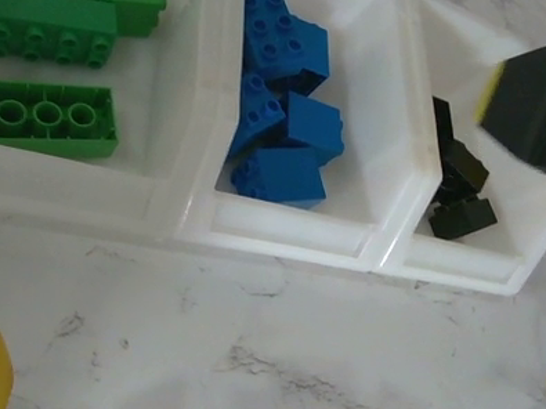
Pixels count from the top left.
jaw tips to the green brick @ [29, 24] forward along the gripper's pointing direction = 196 mm
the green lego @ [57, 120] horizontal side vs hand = left
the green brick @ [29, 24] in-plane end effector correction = left by 124 mm, then up by 13 mm
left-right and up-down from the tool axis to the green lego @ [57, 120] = left by 111 mm, then down by 29 mm
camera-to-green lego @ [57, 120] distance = 265 mm
